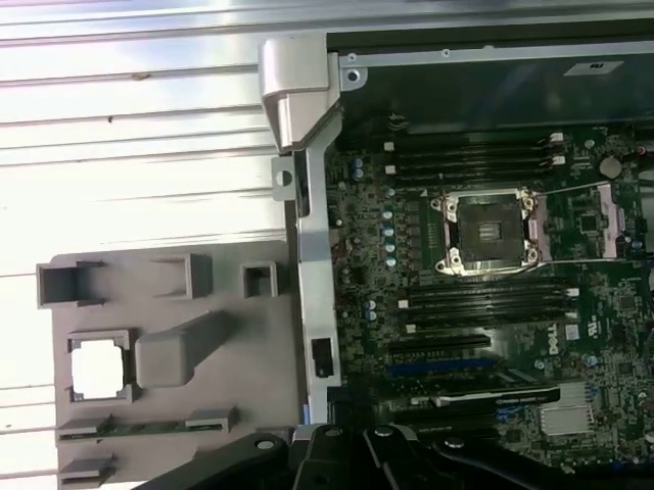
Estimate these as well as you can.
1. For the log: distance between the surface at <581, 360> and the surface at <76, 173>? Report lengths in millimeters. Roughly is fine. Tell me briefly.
approx 494 millimeters
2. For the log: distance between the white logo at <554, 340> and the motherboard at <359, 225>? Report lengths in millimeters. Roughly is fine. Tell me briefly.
approx 204 millimeters
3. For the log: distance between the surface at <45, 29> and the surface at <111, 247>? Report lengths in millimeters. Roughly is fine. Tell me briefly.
approx 216 millimeters
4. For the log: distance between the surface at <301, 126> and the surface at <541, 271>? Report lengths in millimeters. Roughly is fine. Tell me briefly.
approx 269 millimeters
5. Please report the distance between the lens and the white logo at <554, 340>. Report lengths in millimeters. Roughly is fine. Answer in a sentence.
The depth is 360 millimeters.
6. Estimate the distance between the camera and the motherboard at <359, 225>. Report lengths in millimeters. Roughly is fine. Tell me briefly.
About 360 millimeters from the camera.
